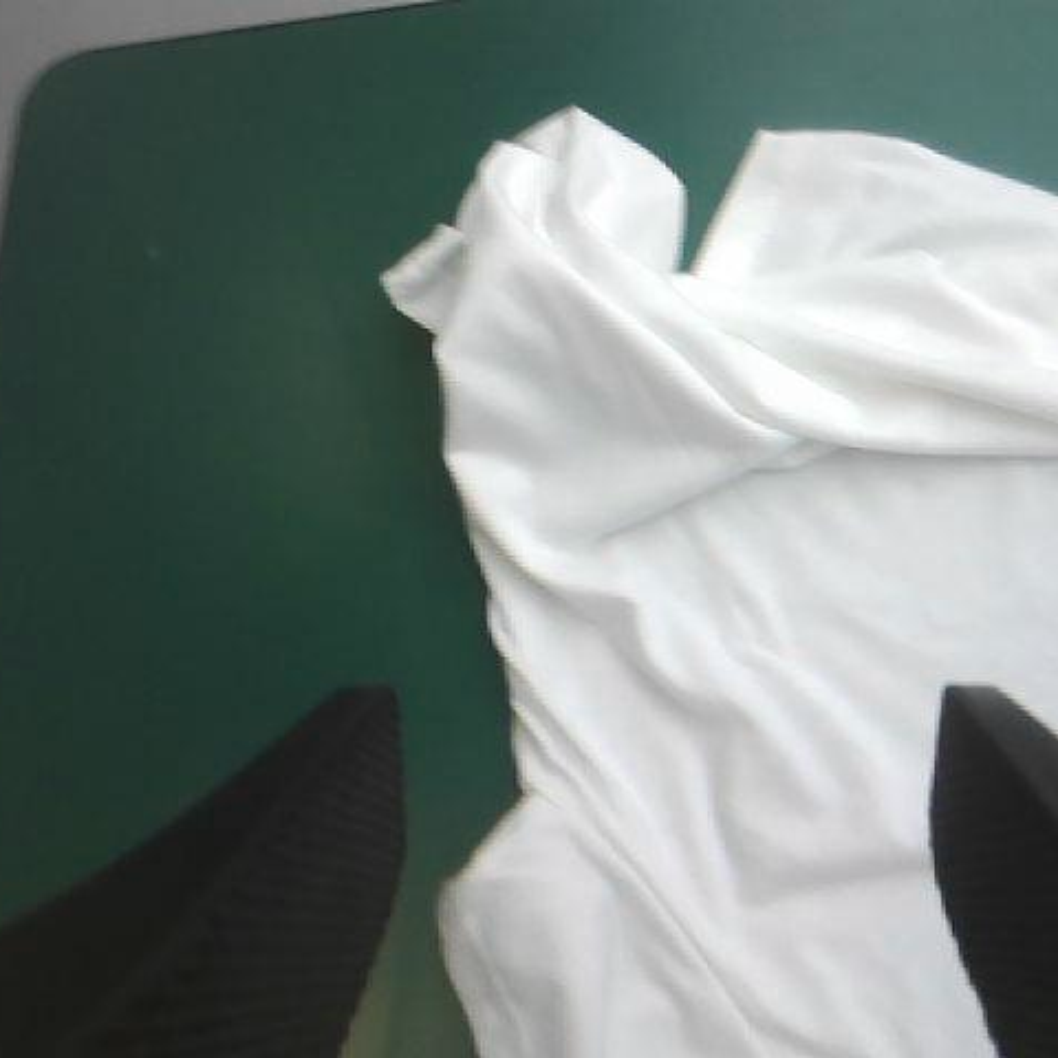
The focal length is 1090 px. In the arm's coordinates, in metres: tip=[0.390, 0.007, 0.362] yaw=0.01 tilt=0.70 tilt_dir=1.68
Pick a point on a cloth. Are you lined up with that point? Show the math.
Cloth: at (948, 424)
Spot straight below the gripper: (741, 821)
Gap right in the picture ≈ 0.087 m
Gap up in the picture ≈ 0.144 m
Picture right, in the arm's axes = (cos(yaw), sin(yaw)) = (cos(0.01), sin(0.01)) = (1.000, 0.010)
Picture up, in the arm's axes = (-sin(yaw), cos(yaw)) = (-0.010, 1.000)
Move = gap right × picture right + gap up × picture up = 0.087 × (1.000, 0.010) + 0.144 × (-0.010, 1.000) = (0.086, 0.145) m
New position = tip + move = (0.390, 0.007) + (0.086, 0.145) = (0.476, 0.152) m
Length of the move = √(0.086² + 0.145²) = 0.169 m
Lined up (within 0.02 m)? 0.169 ≥ 0.02, so no
